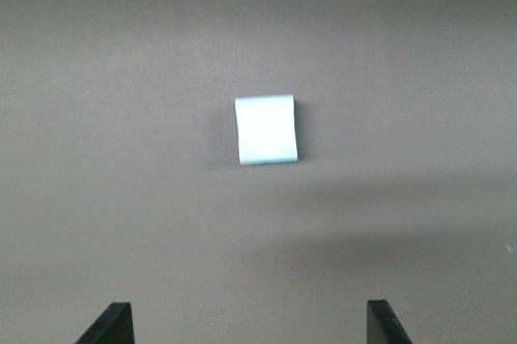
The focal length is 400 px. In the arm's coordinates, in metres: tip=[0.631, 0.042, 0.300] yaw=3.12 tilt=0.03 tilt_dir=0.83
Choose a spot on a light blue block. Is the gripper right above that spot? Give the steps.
Light blue block: at (265, 118)
Going straight down, the gripper lands at: (274, 199)
Error right in the picture ≈ -0.004 m
Error up in the picture ≈ 0.091 m
Picture right, in the arm's axes = (cos(yaw), sin(yaw)) = (cos(3.12), sin(3.12)) = (-1.000, 0.022)
Picture up, in the arm's axes = (-sin(yaw), cos(yaw)) = (-0.022, -1.000)
Move = error right × picture right + error up × picture up = -0.004 × (-1.000, 0.022) + 0.091 × (-0.022, -1.000) = (0.002, -0.091) m
Target = tip + move = (0.631, 0.042) + (0.002, -0.091) = (0.633, -0.049) m
Distance to move = √(0.002² + (-0.091)²) = 0.091 m
Lined up (within 0.02 m)? 0.091 ≥ 0.02, so no
